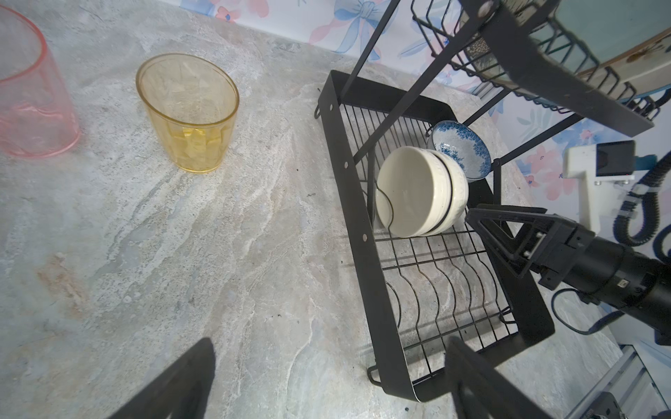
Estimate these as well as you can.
### Which border of the frame, right or left, lies nearest the amber translucent tumbler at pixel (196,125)?
left

### Viewed in portrait after an anticlockwise quarter-turn, does the dish rack at pixel (439,291) lie toward the top or bottom?
top

### If the image is split into two equal columns numbered 0 and 1 from the right, which holds the amber translucent tumbler, column 0 or column 1?
column 1

